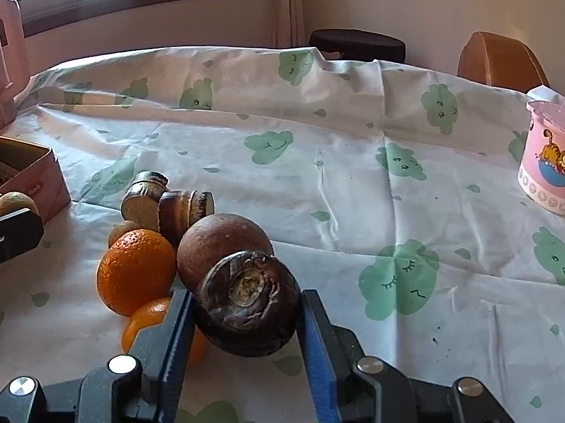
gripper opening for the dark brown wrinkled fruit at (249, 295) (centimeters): 3
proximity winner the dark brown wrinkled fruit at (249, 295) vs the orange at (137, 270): dark brown wrinkled fruit
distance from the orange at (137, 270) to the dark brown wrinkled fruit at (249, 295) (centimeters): 7
